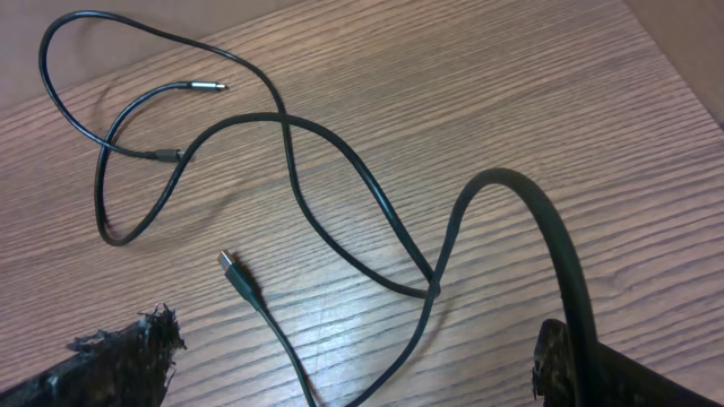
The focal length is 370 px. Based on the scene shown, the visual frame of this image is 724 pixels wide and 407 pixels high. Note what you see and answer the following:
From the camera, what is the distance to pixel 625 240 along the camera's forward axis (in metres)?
0.242

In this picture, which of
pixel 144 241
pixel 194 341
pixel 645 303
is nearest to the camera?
pixel 645 303

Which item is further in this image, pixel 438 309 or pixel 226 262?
pixel 226 262

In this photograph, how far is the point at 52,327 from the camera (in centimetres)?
28.0

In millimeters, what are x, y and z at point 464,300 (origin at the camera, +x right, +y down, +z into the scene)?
(71, 66, 245)

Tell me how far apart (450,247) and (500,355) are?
7.5 cm

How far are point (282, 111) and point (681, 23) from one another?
1.014 feet

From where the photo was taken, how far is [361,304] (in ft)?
0.832

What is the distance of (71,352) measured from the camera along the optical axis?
0.892ft

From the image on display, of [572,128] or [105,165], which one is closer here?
[572,128]

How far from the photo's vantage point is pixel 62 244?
30.3cm

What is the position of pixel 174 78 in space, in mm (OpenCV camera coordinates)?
(-173, -116, 343)

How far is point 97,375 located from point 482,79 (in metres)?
0.302

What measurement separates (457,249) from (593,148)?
12.5 cm

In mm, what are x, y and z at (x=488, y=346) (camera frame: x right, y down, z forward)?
(83, 93, 234)

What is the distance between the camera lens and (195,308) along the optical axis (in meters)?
0.269

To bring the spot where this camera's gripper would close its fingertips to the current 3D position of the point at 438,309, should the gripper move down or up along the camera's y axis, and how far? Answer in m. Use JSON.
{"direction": "down", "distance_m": 0.037}

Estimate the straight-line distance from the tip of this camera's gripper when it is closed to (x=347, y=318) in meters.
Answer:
0.164

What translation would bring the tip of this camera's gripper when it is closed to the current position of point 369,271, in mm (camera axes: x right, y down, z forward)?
(8, 15, 164)

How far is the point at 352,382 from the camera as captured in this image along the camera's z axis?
23.8 centimetres

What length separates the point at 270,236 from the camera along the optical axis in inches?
10.96

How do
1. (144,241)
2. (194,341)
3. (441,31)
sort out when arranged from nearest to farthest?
1. (194,341)
2. (144,241)
3. (441,31)

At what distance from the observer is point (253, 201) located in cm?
29.0

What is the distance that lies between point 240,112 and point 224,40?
85mm

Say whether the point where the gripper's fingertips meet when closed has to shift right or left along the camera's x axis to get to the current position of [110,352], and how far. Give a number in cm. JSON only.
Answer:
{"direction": "left", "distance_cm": 4.8}

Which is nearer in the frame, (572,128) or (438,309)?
(438,309)

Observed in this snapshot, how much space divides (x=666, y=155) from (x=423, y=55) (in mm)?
194
